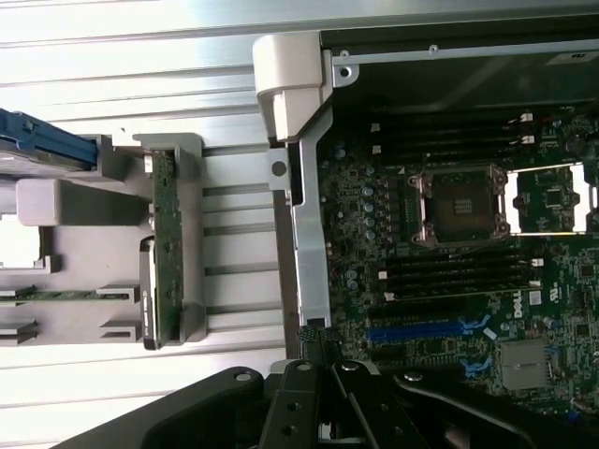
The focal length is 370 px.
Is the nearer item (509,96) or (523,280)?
(509,96)

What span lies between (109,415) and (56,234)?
19.2 cm

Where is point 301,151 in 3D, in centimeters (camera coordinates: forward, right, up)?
(21.7, 0.2, 4.6)

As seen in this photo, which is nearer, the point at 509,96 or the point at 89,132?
the point at 509,96

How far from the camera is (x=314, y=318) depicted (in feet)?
0.671

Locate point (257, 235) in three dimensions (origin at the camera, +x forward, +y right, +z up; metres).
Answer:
(0.369, -0.041, -0.006)

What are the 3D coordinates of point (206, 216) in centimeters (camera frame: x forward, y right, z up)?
(36.9, -9.2, 1.3)

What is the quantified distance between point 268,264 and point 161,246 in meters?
0.111

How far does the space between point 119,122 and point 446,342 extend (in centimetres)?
39.1

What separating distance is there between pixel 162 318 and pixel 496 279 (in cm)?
30.7

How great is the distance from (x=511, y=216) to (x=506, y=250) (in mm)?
34

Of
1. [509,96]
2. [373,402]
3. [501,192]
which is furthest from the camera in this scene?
[501,192]

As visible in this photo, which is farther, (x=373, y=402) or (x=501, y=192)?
(x=501, y=192)

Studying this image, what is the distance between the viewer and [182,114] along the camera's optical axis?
367 mm

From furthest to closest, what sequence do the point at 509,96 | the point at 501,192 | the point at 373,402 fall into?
1. the point at 501,192
2. the point at 509,96
3. the point at 373,402

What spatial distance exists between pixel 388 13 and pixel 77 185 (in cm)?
32.6

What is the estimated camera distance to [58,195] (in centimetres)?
22.4

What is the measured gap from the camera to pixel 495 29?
0.204m

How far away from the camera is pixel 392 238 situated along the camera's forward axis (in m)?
0.348

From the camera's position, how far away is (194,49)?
365 mm

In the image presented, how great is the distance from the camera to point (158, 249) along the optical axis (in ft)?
0.949

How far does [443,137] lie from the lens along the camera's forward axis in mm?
350

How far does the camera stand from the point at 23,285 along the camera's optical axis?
1.177 ft
